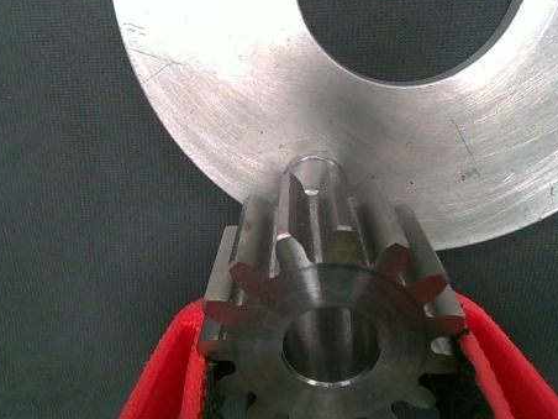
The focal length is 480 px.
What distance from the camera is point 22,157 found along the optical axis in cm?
13.2

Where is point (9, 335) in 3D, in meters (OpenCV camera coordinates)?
(-0.088, 0.041, 0.155)

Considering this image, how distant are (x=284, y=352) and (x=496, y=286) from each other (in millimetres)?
79

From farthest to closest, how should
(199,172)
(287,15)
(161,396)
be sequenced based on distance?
1. (199,172)
2. (287,15)
3. (161,396)

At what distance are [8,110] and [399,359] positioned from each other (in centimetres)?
11.7

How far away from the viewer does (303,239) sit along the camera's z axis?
74mm

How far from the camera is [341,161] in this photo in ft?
0.381

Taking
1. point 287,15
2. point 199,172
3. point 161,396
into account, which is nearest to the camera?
point 161,396

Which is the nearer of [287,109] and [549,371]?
[287,109]

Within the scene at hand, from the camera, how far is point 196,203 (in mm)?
131

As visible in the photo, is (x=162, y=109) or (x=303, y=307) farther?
(x=162, y=109)

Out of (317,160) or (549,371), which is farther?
(549,371)

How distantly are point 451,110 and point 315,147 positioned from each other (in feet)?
0.108

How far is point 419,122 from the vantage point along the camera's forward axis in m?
0.111

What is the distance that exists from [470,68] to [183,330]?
83 mm

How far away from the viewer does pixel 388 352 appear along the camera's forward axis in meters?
0.075

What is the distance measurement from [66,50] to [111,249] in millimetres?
56

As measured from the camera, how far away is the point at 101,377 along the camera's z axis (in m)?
0.158

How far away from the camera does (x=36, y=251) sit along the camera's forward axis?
0.467ft

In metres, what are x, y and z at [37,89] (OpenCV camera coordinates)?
(-0.064, -0.032, 0.124)

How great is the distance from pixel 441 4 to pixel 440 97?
0.069 feet

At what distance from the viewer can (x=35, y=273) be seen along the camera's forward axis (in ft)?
0.477

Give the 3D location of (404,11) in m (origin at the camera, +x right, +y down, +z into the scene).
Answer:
(0.029, -0.046, 0.108)
